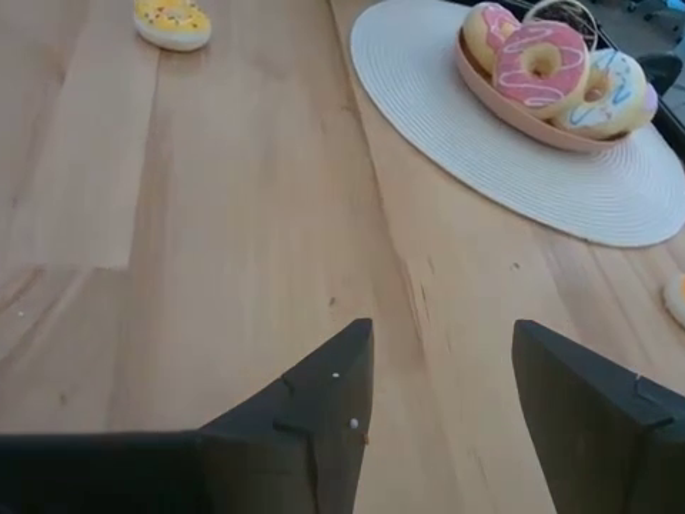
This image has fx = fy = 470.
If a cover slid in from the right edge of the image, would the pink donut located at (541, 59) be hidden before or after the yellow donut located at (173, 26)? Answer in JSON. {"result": "before"}
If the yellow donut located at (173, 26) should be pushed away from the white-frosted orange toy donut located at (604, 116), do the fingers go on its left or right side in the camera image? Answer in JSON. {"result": "right"}
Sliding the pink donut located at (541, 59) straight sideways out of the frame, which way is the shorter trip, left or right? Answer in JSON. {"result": "right"}
